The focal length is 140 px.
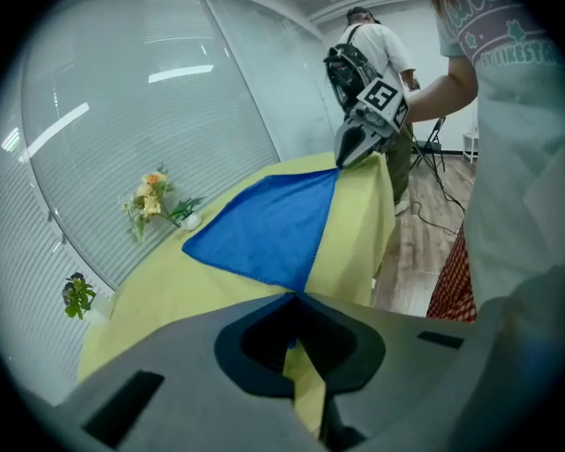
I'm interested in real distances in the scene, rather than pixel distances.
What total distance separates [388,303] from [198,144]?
1.273 meters

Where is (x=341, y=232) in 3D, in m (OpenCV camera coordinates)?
(0.072, 0.008, 0.162)

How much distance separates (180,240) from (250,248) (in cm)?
31.0

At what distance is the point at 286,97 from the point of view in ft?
2.752

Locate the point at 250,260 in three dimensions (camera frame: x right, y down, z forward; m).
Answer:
(-0.041, 0.043, 0.171)

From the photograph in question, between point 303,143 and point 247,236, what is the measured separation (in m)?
1.119

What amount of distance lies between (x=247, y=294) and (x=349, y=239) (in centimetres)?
13.0

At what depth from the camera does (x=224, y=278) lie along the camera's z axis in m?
0.177

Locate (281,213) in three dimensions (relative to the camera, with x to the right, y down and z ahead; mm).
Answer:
(-2, -19, 223)

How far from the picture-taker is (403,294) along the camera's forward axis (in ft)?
2.008

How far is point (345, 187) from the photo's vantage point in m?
0.241

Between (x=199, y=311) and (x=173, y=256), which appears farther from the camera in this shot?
(x=173, y=256)

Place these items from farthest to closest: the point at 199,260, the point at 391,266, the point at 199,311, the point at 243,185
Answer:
1. the point at 391,266
2. the point at 243,185
3. the point at 199,260
4. the point at 199,311

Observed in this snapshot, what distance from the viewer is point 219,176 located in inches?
24.59

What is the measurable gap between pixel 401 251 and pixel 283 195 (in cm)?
103.5

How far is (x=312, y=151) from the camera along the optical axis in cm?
115.4

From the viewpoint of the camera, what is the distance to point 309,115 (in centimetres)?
107.3

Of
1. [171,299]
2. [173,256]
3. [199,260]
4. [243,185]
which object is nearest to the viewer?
[171,299]

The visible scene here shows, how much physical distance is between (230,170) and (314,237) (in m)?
0.651

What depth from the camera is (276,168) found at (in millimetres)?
618

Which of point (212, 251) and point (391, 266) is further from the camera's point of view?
point (391, 266)

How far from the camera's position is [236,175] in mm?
687

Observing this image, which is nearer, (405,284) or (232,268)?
(232,268)
